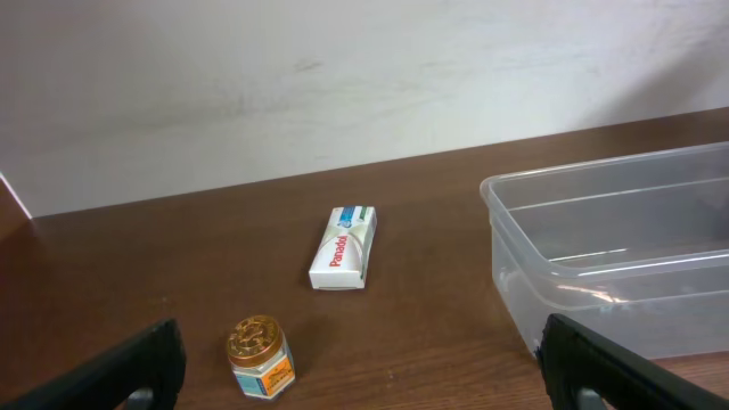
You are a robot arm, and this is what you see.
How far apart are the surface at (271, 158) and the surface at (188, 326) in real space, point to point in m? 0.322 m
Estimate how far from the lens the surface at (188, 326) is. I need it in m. 0.349 m
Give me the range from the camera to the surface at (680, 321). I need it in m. 0.235 m
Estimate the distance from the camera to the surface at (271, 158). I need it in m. 0.608 m
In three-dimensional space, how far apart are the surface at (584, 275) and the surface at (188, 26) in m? 0.558 m
